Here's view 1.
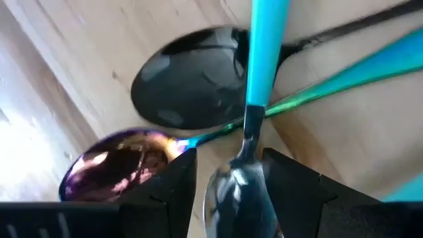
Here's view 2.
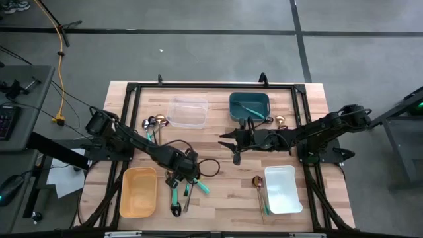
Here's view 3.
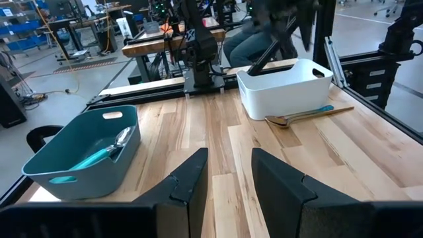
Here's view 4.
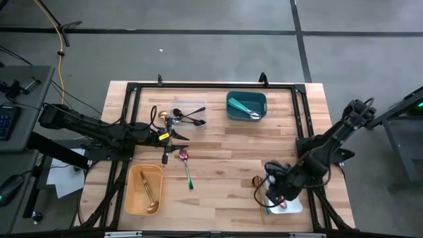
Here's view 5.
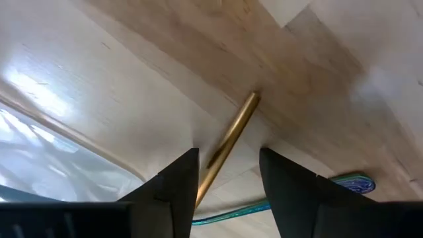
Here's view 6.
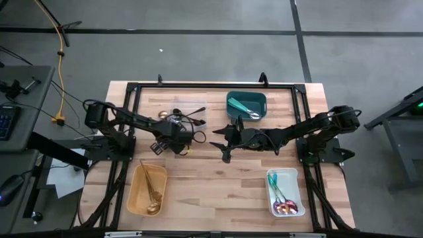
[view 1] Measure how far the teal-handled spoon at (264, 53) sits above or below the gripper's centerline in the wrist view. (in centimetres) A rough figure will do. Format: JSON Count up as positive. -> {"up_cm": 5}
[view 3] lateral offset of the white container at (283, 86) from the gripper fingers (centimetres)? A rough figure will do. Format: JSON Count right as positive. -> {"right_cm": 14}
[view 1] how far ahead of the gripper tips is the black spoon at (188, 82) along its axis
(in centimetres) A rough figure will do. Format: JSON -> {"estimate_cm": 1}
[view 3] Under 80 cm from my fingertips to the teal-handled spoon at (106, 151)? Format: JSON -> {"estimate": true}
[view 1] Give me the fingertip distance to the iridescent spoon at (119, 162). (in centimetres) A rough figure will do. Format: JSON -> {"estimate_cm": 6}
